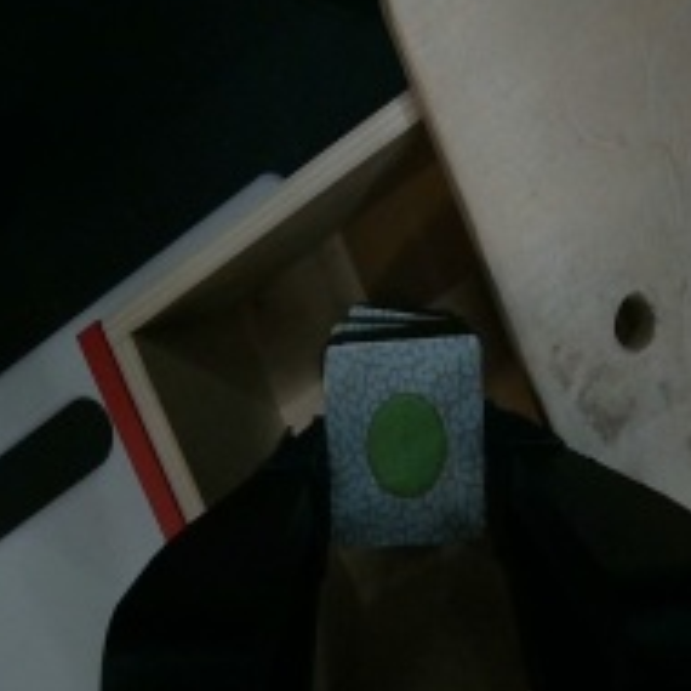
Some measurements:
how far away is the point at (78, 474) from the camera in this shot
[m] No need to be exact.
0.24 m.
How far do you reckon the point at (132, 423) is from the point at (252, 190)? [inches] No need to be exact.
4 in.
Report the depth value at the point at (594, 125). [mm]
111 mm.
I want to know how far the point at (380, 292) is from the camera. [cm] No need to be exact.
22 cm.
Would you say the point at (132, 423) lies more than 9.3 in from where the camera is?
No.
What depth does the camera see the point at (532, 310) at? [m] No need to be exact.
0.11 m.
